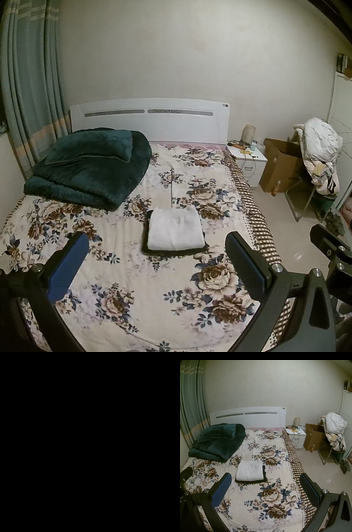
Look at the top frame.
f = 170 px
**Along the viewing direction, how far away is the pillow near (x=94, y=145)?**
111 cm

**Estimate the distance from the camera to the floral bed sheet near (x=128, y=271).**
64 cm

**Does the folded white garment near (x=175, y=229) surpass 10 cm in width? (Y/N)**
Y

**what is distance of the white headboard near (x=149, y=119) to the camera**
169 cm

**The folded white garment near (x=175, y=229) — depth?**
73 cm

